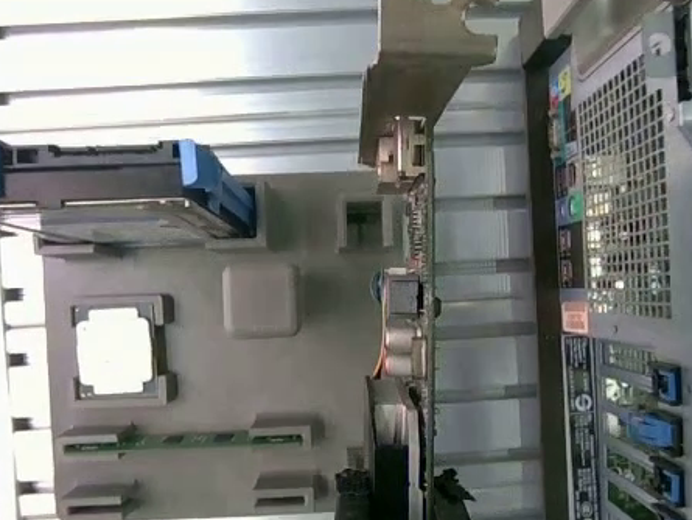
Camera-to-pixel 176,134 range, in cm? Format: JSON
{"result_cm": 39.1}
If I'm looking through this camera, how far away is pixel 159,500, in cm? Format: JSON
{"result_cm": 36.9}
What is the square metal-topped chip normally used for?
Processing data in a computer
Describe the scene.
A gripper holds a circuit board with a metal bracket above a grey holder of computer parts. The holder has a square metal-topped chip, a thin green circuit stick and a drive in a black and blue caddy. The back of a computer case, with ports and a mesh vent, is on the right.
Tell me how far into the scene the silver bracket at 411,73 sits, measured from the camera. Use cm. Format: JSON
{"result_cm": 12.6}
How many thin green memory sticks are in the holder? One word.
One
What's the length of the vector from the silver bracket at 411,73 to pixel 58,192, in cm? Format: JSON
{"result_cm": 15.5}
